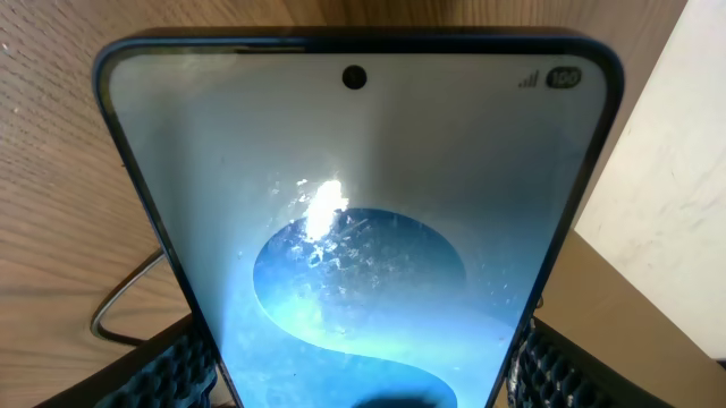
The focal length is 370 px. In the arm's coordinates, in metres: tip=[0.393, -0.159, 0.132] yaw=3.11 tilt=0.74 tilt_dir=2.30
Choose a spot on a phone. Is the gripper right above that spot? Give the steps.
Phone: pixel (363, 227)
Going straight down, the gripper lands at: (362, 334)
Offset right in the picture ≈ 0.005 m
Offset up in the picture ≈ 0.038 m
Picture right, in the arm's axes = (cos(yaw), sin(yaw)) = (cos(3.11), sin(3.11)) = (-1.000, 0.032)
Picture up, in the arm's axes = (-sin(yaw), cos(yaw)) = (-0.032, -1.000)
Move = offset right · picture right + offset up · picture up = 0.005 · (-1.000, 0.032) + 0.038 · (-0.032, -1.000) = (-0.006, -0.038) m
New position = tip + move = (0.393, -0.159) + (-0.006, -0.038) = (0.387, -0.197) m
Length of the move = √((-0.006)² + (-0.038)²) = 0.038 m
Lined up (within 0.02 m)? 0.038 ≥ 0.02, so no
